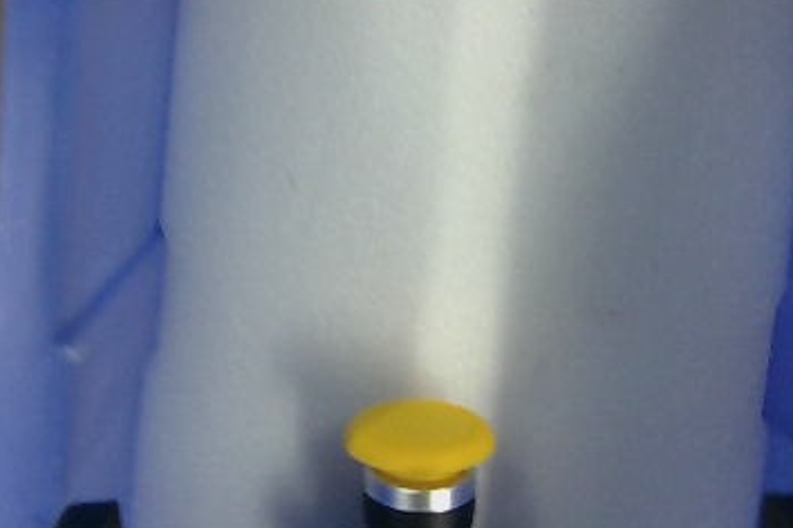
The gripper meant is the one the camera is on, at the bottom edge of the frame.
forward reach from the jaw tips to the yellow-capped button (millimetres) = 104
